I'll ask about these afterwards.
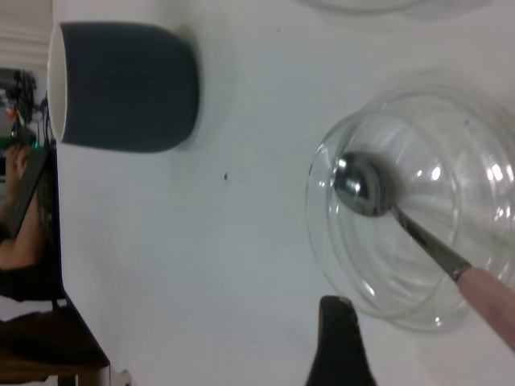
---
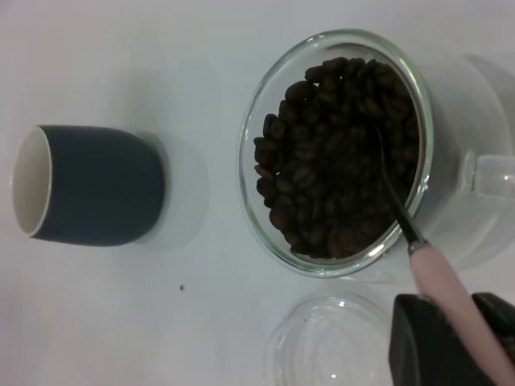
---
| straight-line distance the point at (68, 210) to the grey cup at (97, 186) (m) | 0.025 |
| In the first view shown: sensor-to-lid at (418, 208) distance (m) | 0.190 |
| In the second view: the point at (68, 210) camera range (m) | 0.337 |
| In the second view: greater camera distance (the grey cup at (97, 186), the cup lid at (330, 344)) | grey cup |
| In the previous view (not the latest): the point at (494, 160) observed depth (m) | 0.163 |
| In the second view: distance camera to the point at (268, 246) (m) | 0.201 |
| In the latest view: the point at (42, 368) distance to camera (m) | 0.559 |
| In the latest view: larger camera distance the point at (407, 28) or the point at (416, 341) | point at (407, 28) |
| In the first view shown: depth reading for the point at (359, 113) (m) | 0.216 |
